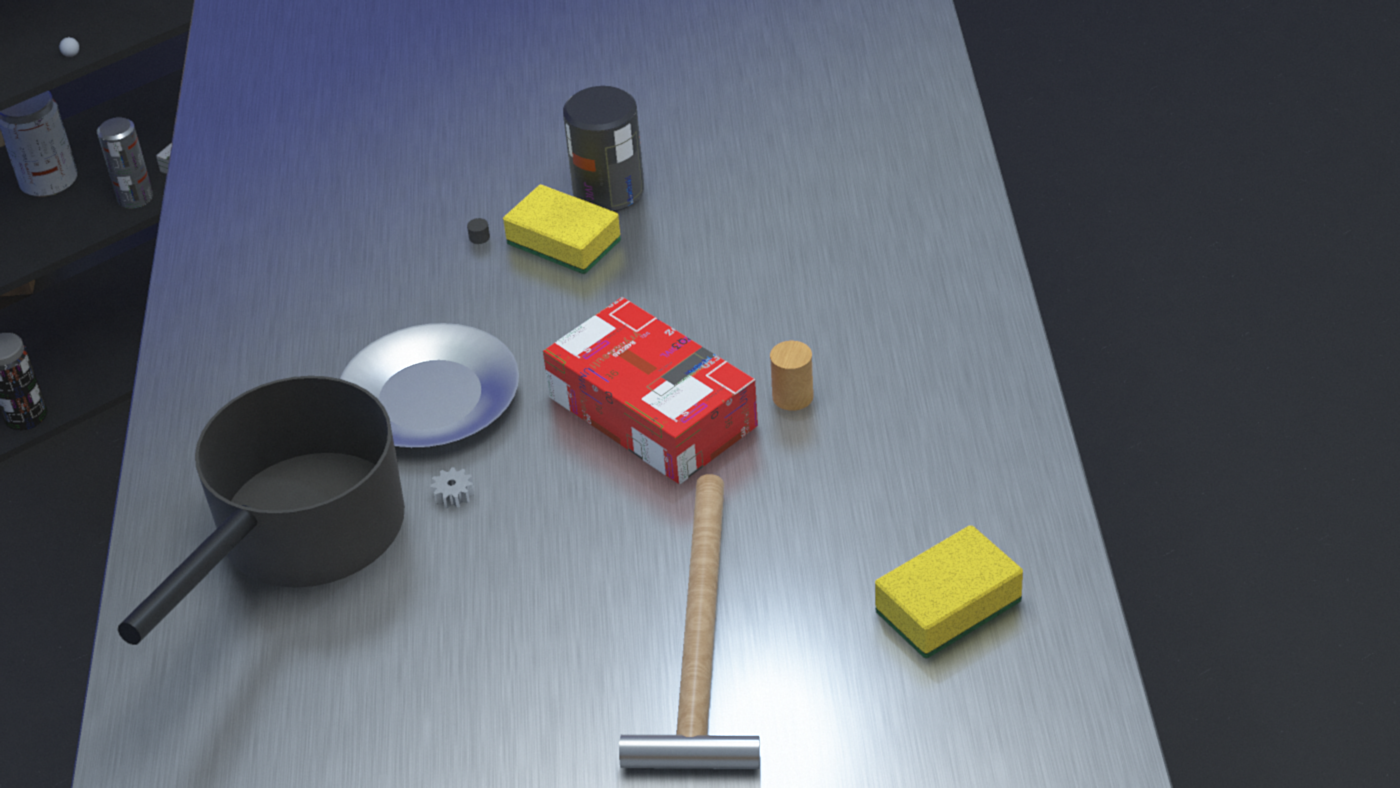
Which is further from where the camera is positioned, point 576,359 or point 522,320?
point 522,320

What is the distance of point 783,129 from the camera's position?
244.0 cm

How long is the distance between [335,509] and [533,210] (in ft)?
1.57

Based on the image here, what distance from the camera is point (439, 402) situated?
7.069 feet

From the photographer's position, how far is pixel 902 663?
6.219 ft

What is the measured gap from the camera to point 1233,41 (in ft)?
13.41

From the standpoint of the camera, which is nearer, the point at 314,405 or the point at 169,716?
the point at 169,716

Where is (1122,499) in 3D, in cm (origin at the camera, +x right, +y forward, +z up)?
(60.1, 328.7, -15.0)

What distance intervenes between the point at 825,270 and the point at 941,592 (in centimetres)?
47.2

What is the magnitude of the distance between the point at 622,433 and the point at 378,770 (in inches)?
15.92

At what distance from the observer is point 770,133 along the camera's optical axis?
2436mm

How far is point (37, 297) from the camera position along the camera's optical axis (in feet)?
12.28

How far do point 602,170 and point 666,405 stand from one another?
0.36 meters

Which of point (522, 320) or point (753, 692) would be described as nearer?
point (753, 692)

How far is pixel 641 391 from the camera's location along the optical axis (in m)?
2.07

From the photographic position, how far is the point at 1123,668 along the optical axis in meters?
1.88

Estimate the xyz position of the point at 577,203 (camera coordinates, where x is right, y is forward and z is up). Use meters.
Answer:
(-0.123, 2.312, 0.191)
